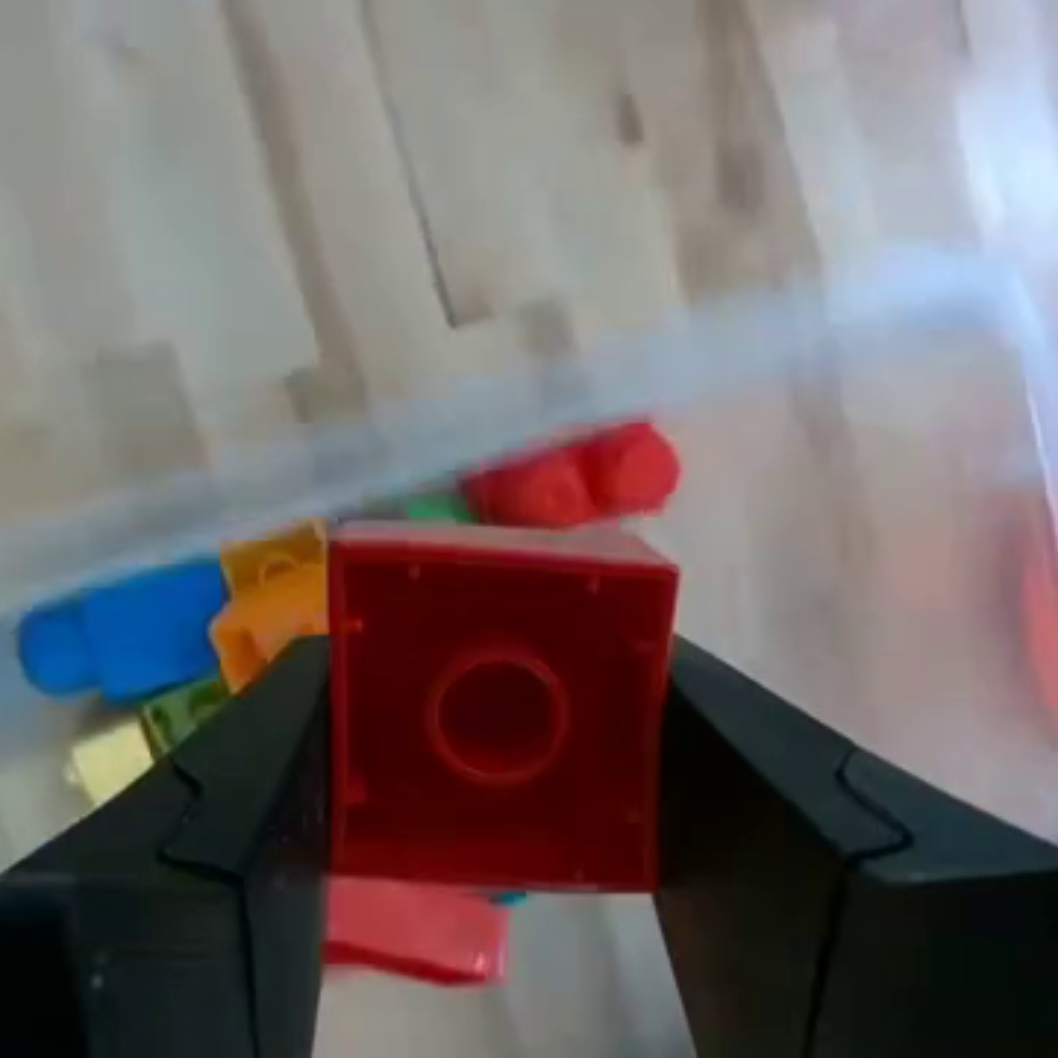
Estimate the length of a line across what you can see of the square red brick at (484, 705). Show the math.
Real span ≈ 2.9 cm
Edges: (333, 703), (659, 709)
Apparent span = √((659 - 333)² + (709 - 703)²) = 326 px
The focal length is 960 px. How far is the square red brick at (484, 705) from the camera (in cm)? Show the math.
Depth = focal length × real span / apparent span = 960 × 2.9 / 326 = 8.5 cm
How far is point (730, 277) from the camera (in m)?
0.346
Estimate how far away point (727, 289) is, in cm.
34.5
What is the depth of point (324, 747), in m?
0.085
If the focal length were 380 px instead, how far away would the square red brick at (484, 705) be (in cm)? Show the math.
Depth = focal length × real span / apparent span = 380 × 2.9 / 326 = 3.4 cm
